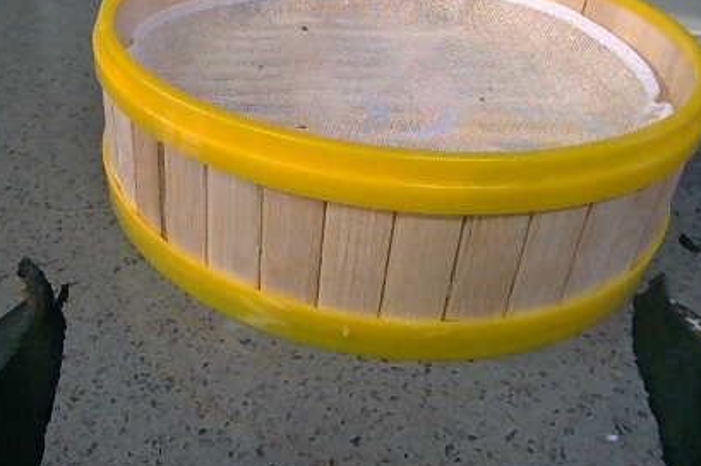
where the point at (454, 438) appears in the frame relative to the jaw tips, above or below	below
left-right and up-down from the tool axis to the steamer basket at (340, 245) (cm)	right 0.7 and down 3.8
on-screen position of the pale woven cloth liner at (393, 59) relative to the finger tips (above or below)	above
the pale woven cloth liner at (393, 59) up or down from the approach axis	down
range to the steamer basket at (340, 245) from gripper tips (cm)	7.9
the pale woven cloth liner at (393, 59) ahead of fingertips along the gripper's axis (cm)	21.9
